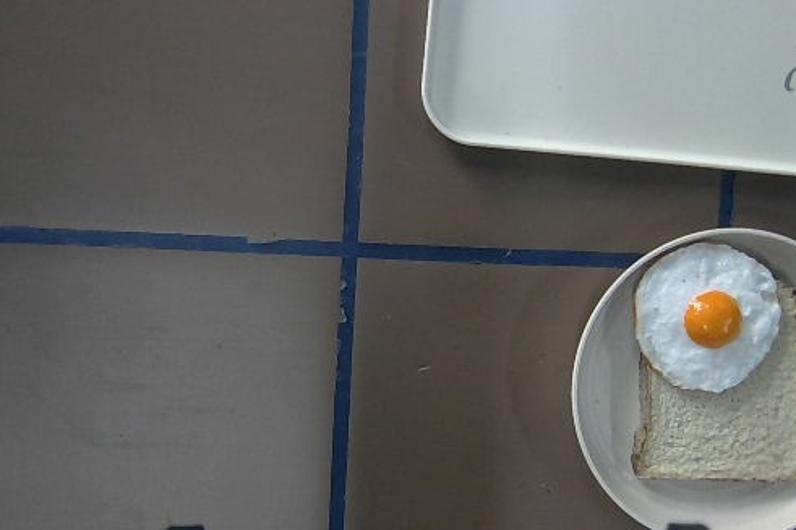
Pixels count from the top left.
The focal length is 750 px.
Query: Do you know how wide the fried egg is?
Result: Just about 8.8 cm.
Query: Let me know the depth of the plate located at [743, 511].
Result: It's 48.1 cm away.
